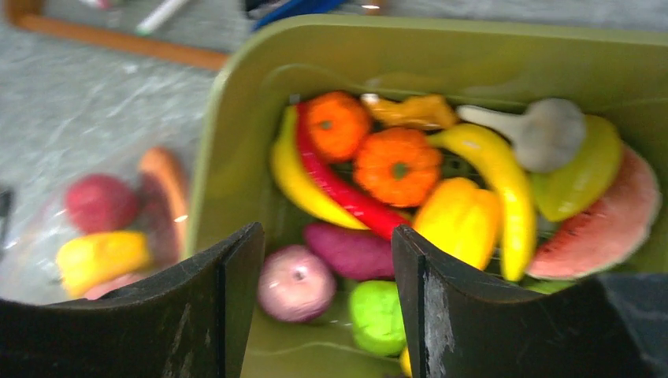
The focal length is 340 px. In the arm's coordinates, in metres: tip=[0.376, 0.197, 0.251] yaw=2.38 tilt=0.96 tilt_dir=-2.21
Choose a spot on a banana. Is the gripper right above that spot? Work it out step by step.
Banana: at (474, 142)
Where the gripper would land: (367, 221)
Gap right in the image ≈ 0.097 m
Gap up in the image ≈ 0.072 m
Image right, in the arm's axes = (cos(yaw), sin(yaw)) = (cos(2.38), sin(2.38)) = (-0.724, 0.690)
Image up, in the arm's axes = (-sin(yaw), cos(yaw)) = (-0.690, -0.724)
Move = gap right * image right + gap up * image up = 0.097 * (-0.724, 0.690) + 0.072 * (-0.690, -0.724) = (-0.120, 0.015) m
Target = tip + move = (0.376, 0.197) + (-0.120, 0.015) = (0.256, 0.212) m
Distance to move = sqrt((-0.120)^2 + 0.015^2) = 0.121 m
Lined up (within 0.02 m)? 0.121 >= 0.02, so no
